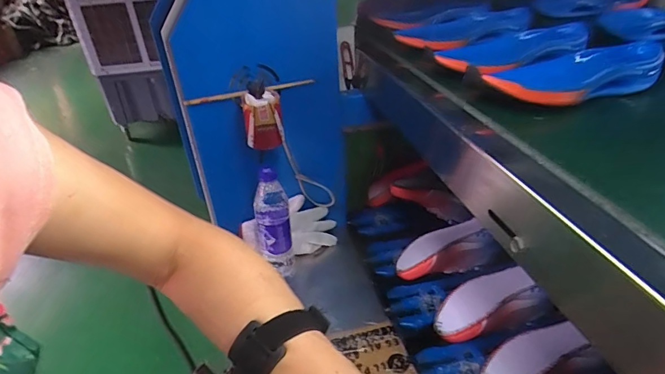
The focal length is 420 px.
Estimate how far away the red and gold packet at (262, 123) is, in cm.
74.0
